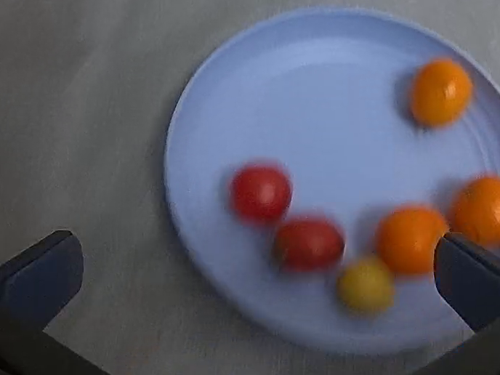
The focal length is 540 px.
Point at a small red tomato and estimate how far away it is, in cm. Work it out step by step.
Pixel: (259, 190)
Edge pixels: (230, 193), (291, 193)
Span in the image = 291 - 230 = 61 px
Physical span: about 3.0 cm
Depth = focal length * physical span / span in the image = 540 * 3.0 / 61 = 26.6 cm
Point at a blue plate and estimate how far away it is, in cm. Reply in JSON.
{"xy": [307, 91], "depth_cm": 31.1}
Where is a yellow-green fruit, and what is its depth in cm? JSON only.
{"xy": [368, 281], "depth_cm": 23.7}
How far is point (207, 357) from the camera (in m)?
0.234
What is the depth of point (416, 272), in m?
0.242
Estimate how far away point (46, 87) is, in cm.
28.7
